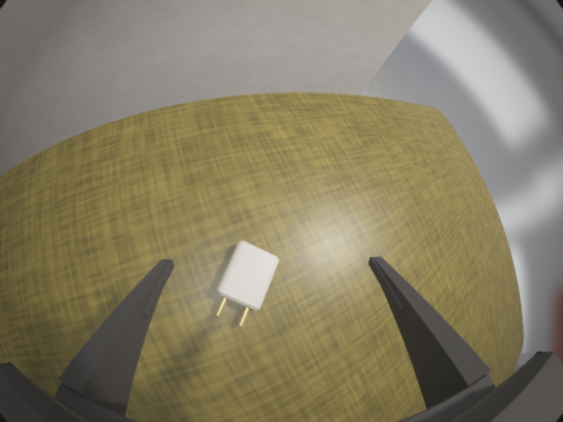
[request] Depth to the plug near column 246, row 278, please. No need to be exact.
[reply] about 16 centimetres
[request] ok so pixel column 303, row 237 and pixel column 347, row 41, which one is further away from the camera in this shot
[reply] pixel column 347, row 41
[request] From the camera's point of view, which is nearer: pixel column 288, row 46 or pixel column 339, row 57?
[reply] pixel column 288, row 46
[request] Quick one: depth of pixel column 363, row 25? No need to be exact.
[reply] about 45 centimetres
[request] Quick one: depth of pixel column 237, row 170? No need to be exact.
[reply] about 20 centimetres
